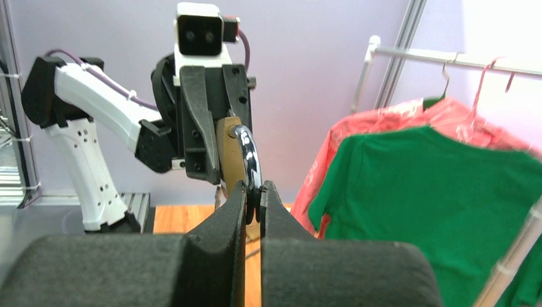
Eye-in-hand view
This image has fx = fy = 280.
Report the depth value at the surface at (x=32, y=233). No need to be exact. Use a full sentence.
The scene depth at the surface at (x=32, y=233) is 63 cm.
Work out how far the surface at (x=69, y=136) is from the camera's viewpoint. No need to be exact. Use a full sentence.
The estimated depth of the surface at (x=69, y=136) from the camera is 45 cm.
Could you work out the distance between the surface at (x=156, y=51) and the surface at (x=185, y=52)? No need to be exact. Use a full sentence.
In the real scene, the surface at (x=156, y=51) and the surface at (x=185, y=52) are separated by 52 cm, point to point.
